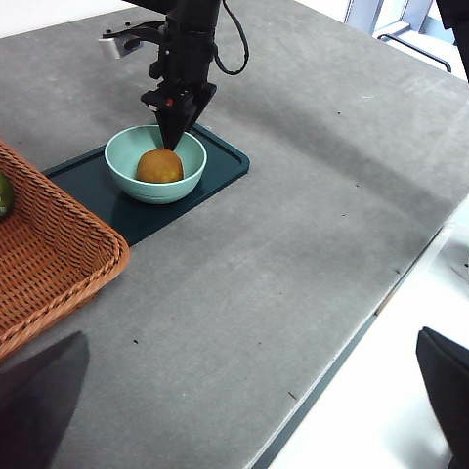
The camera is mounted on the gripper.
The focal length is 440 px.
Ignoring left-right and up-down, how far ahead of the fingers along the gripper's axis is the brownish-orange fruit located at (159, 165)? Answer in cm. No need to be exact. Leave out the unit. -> 43
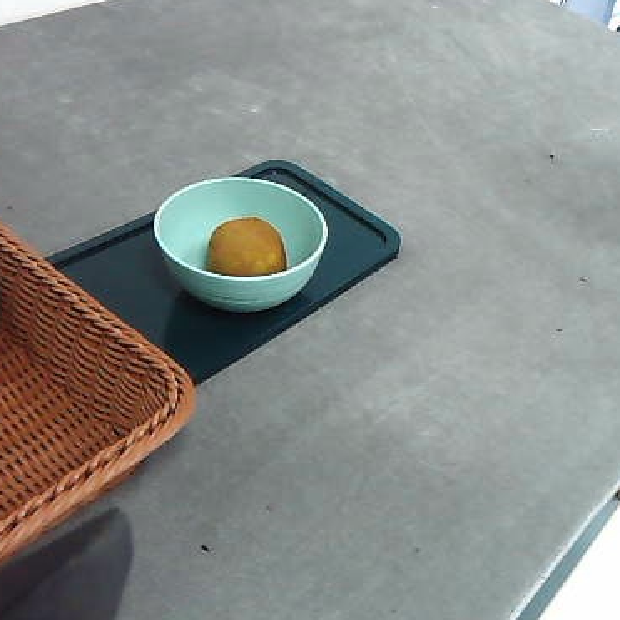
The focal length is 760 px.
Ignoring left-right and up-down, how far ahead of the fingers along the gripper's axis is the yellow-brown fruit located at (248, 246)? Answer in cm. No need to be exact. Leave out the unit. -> 43
